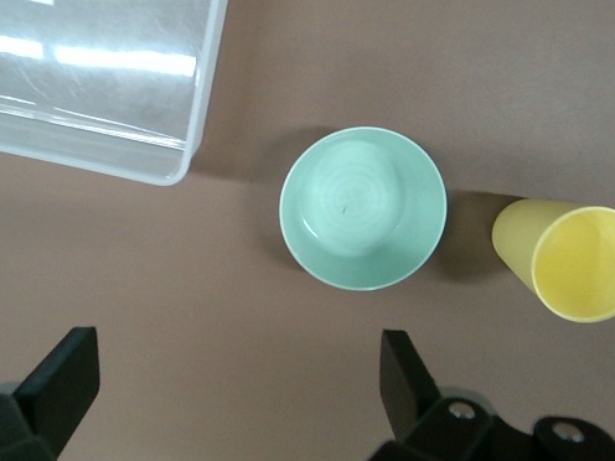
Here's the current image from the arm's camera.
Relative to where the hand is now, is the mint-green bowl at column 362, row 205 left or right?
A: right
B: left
A: right

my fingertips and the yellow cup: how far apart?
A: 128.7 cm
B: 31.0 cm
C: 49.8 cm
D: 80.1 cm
B: 31.0 cm

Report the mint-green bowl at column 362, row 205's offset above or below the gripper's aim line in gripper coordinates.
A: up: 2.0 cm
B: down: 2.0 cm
A: up: 2.0 cm

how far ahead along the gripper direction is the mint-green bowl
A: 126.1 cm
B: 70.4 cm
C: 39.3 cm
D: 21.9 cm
D: 21.9 cm

